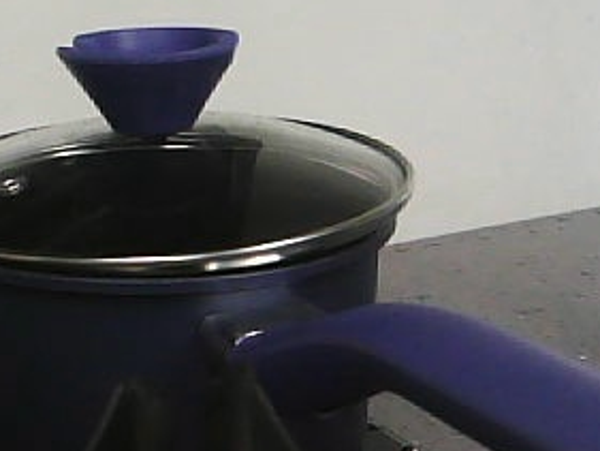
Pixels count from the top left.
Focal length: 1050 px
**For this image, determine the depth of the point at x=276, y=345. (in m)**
0.261 meters.

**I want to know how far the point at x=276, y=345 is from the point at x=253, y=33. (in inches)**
16.8 inches.

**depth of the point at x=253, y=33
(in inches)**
26.0 inches.

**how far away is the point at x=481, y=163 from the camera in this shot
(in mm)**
808 millimeters.

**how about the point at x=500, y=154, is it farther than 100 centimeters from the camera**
No.

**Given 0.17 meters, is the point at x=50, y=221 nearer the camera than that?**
No.

